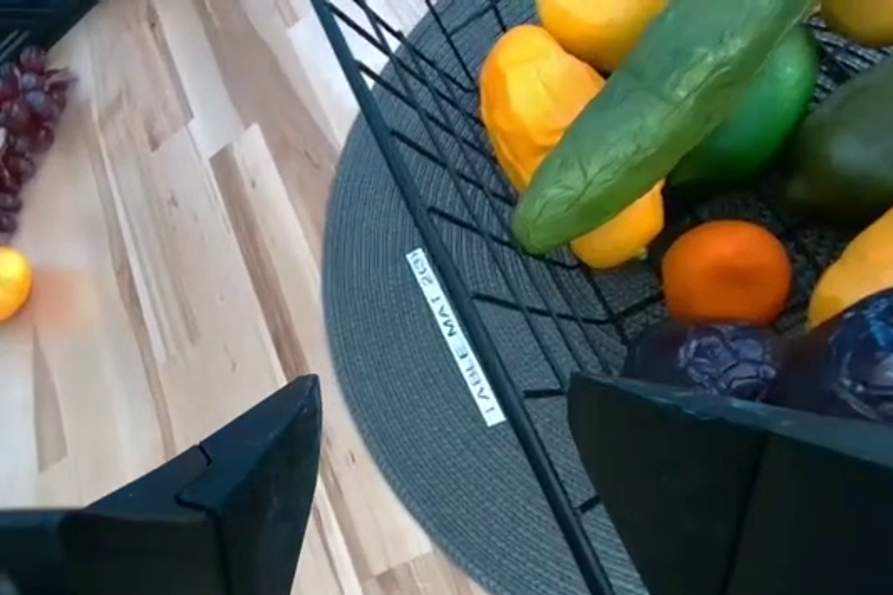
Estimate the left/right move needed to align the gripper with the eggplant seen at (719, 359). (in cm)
8.8 cm to the right
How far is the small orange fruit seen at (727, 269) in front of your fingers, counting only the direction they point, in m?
approx. 0.093 m
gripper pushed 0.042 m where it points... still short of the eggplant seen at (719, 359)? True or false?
true
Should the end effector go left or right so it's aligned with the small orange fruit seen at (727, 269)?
right
